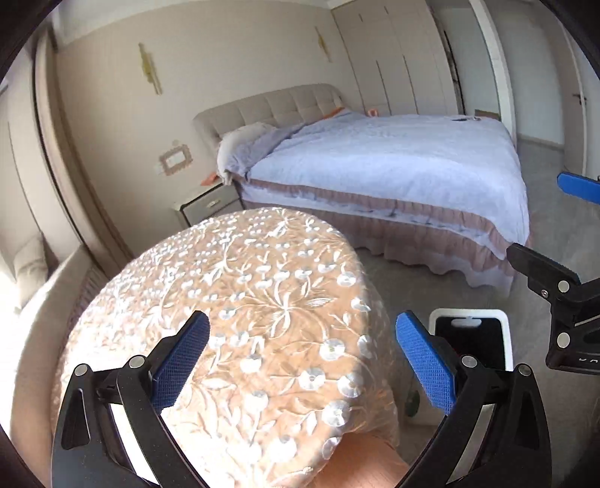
1. the depth at the white cover at pixel (394, 165)? Tell me briefly.
Looks like 0.78 m.
2. Can you tell how much farther the camera is from the surface at (374, 83) than from the surface at (260, 304)? Tell me briefly.
Around 2.35 m, I think.
3. Need depth of the beige floral cloth at pixel (233, 300) from the camera. Tell me briefly.
Maybe 0.32 m.
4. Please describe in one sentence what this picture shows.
The picture shows a bedroom viewed from a gripper with blue pads, with a cloth-covered table in the foreground and a large bed against the far wall.
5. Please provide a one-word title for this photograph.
Bedroom
6. Guess how far the surface at (289, 128) is from the lens. Tell me briefly.
That's 1.78 m.
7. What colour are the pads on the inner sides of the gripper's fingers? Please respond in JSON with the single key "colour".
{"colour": "blue"}
